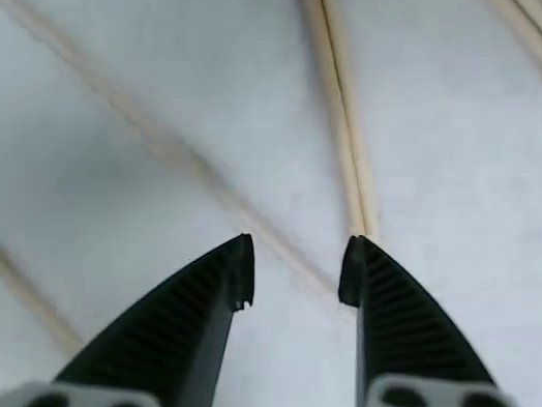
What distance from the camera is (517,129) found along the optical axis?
0.17m

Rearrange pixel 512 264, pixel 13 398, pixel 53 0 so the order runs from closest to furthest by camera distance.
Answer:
pixel 13 398
pixel 53 0
pixel 512 264

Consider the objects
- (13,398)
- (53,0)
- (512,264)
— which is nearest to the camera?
(13,398)

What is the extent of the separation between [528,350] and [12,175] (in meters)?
0.21

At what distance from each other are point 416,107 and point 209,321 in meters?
0.11

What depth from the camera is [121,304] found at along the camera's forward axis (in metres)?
0.18

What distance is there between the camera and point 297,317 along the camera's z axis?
18.4cm

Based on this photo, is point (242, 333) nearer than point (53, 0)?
No

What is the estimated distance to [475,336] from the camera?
187mm

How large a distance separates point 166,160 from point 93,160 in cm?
2.5

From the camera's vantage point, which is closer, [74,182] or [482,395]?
[482,395]

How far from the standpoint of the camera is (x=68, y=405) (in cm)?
7.5

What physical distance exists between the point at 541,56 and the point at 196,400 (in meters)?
0.15

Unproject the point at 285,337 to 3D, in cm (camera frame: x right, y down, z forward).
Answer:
(0.6, 5.3, 18.6)

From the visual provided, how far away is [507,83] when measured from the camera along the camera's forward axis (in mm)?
161

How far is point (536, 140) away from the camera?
0.17 meters

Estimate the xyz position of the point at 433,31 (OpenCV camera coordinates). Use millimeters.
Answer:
(55, -58, 156)

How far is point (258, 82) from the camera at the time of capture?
16.1 cm

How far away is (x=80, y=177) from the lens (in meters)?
0.17

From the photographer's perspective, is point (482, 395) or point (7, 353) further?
point (7, 353)

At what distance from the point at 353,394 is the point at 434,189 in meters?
0.09

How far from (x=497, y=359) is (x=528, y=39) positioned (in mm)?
124

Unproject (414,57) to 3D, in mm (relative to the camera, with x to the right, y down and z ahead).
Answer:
(49, -50, 159)
